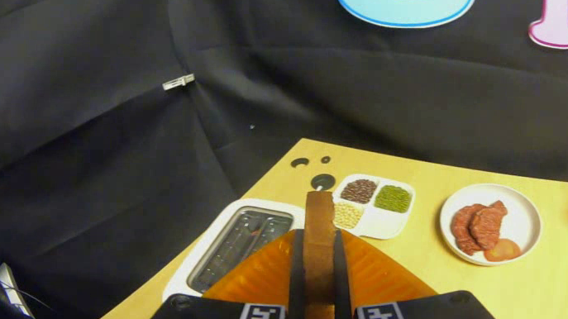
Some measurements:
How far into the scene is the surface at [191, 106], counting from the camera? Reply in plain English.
The camera sees the surface at [191, 106] at a depth of 81.5 centimeters.

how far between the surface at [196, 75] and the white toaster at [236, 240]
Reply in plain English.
The 3D distance between the surface at [196, 75] and the white toaster at [236, 240] comes to 66.0 centimeters.

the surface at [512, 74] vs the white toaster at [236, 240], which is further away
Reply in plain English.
Of the surface at [512, 74] and the white toaster at [236, 240], the one sitting further away is the surface at [512, 74].

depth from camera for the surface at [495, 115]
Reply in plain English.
The distance from the camera to the surface at [495, 115] comes out to 44.6 centimeters.

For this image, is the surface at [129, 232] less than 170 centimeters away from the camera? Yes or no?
yes

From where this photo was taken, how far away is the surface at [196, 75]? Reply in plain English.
In camera coordinates, the surface at [196, 75] has a depth of 78.0 centimeters.

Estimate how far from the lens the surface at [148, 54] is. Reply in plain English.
The z-distance from the camera to the surface at [148, 54] is 63.8 centimeters.

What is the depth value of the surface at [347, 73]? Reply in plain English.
The camera is separated from the surface at [347, 73] by 58.9 centimeters.

